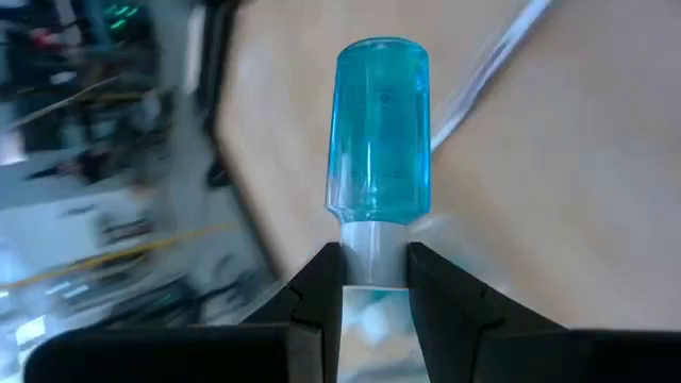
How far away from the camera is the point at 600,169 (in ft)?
0.60

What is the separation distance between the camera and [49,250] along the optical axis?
4169mm

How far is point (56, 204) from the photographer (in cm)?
428.8

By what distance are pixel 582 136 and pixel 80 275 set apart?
5.32 meters

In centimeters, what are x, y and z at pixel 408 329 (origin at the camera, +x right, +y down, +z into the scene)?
(4.1, 8.5, 21.7)

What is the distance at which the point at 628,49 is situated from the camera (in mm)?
165

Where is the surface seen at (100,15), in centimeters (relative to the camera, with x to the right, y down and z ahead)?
(-273.5, -202.4, 384.3)

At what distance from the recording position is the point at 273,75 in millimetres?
441

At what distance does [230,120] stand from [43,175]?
16.368 ft

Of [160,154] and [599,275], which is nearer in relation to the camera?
[599,275]

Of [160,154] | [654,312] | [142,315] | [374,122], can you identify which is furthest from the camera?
[160,154]

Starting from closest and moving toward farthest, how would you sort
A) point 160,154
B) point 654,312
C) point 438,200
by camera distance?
point 654,312 < point 438,200 < point 160,154

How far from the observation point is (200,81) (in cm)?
61.2

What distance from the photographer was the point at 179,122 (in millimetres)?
3952

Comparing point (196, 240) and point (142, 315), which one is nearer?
point (142, 315)

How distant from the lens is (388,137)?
4.08 inches

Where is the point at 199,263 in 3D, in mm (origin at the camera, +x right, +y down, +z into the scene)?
(-1895, 900, 4529)

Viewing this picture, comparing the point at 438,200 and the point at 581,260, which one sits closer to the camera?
the point at 581,260

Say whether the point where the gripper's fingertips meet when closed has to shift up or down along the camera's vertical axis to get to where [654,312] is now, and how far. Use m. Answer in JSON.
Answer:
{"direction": "down", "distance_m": 0.042}

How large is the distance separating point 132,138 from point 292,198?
469.4 cm

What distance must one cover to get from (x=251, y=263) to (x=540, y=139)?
3.11 m

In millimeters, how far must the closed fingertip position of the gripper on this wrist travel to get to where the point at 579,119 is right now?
154

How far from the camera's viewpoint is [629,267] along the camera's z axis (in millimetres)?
182

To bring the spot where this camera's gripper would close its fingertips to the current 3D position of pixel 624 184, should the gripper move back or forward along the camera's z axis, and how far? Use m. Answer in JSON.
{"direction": "forward", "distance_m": 0.067}

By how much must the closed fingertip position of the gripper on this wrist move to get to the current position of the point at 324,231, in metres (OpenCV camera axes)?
(-0.034, 0.025, 0.310)

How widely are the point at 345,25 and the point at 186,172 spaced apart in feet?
13.88

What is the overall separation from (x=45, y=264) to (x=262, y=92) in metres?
5.14
